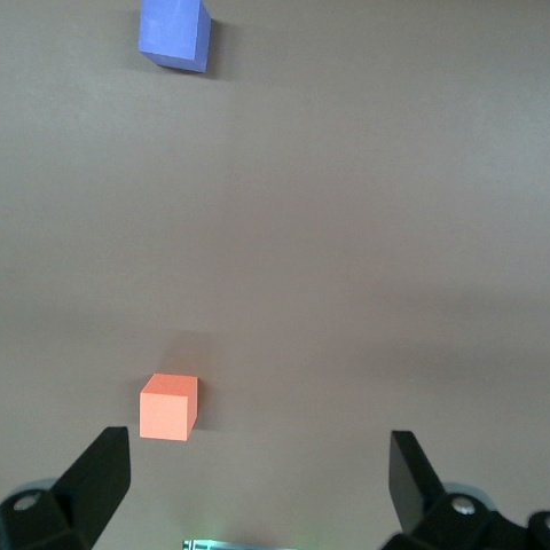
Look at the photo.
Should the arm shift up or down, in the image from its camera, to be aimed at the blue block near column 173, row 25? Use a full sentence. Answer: In my own camera frame, to point at the blue block near column 173, row 25 I have to go up.
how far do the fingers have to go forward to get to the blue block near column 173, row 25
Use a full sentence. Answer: Along the gripper's pointing direction, the blue block near column 173, row 25 lies ahead of the fingertips by 32.9 cm.
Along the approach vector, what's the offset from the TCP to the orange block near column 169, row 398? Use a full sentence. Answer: Projected onto the approach axis, the distance from the fingertips to the orange block near column 169, row 398 comes to 38.1 cm.
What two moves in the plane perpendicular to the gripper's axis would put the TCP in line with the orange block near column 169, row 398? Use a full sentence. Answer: To line the gripper up with the orange block near column 169, row 398 in its own frame, it should move 14.1 cm left and 13.8 cm down.
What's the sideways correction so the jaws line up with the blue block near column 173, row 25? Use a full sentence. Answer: The horizontal offset in the image from the tool tip to the blue block near column 173, row 25 is 11.0 cm left.
